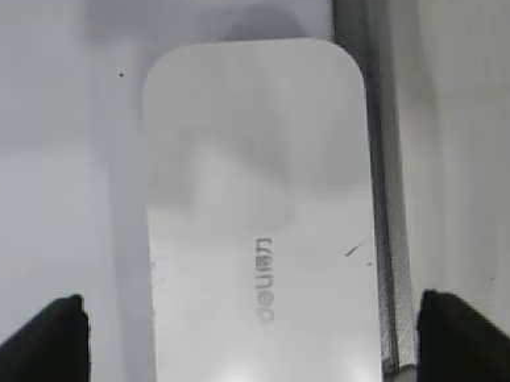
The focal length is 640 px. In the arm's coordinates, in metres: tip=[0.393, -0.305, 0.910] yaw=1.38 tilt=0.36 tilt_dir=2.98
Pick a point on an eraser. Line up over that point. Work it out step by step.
Eraser: pixel (261, 273)
Spot straight below the gripper: (248, 285)
Gap right in the picture: about 0.004 m
Gap up in the picture: about 0.003 m
Picture right, in the arm's axes = (cos(yaw), sin(yaw)) = (cos(1.38), sin(1.38)) = (0.190, 0.982)
Picture up, in the arm's axes = (-sin(yaw), cos(yaw)) = (-0.982, 0.190)
Move = gap right * picture right + gap up * picture up = 0.004 * (0.190, 0.982) + 0.003 * (-0.982, 0.190) = (-0.002, 0.004) m
Target = tip + move = (0.393, -0.305) + (-0.002, 0.004) = (0.391, -0.301) m
Length of the move = sqrt((-0.002)^2 + 0.004^2) = 0.004 m
Already lined up (within 0.02 m)? 0.004 < 0.02, so yes
